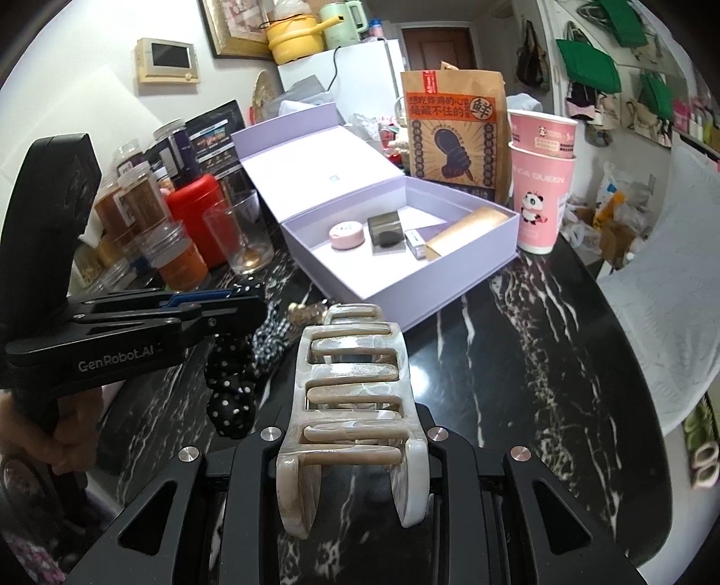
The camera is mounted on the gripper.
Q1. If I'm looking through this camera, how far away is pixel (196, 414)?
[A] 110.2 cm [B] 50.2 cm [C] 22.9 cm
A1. C

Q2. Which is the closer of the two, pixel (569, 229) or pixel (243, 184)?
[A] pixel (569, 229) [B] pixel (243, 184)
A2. B

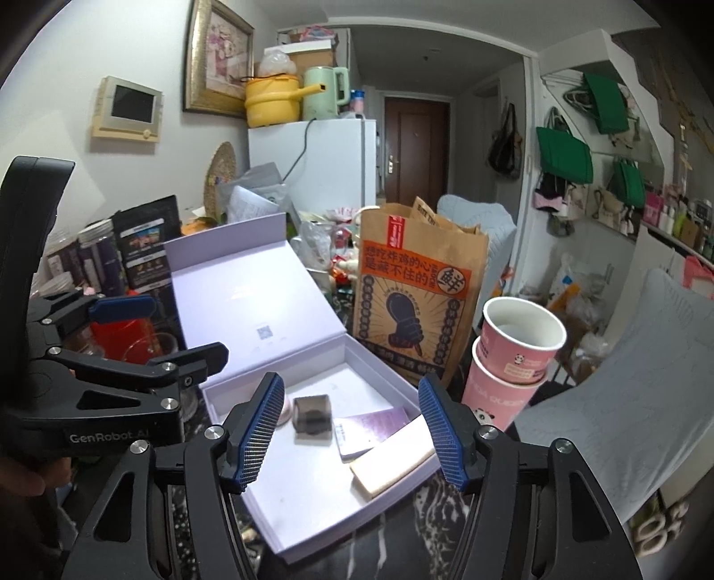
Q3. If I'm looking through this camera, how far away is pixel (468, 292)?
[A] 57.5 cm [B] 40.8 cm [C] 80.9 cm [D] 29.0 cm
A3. D

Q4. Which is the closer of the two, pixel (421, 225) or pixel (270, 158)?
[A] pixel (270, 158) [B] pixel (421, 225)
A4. B

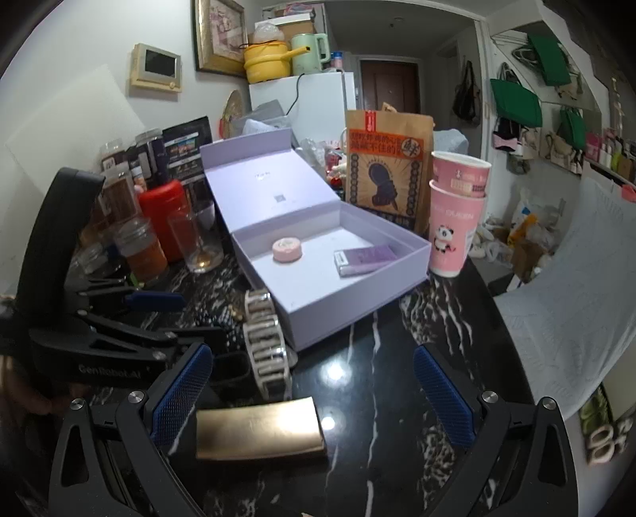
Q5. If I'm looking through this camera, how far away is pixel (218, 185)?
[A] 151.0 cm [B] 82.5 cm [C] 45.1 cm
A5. C

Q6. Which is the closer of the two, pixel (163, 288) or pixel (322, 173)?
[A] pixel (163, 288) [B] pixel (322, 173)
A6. A

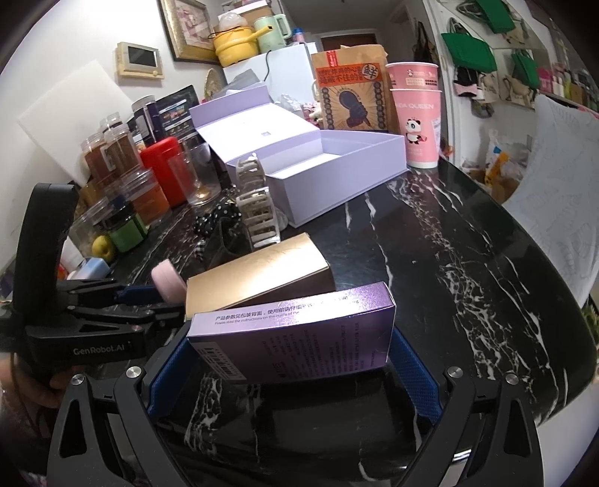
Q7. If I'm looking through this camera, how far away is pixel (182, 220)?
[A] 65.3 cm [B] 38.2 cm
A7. B

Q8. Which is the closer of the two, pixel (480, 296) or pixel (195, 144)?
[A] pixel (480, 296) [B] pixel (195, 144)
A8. A

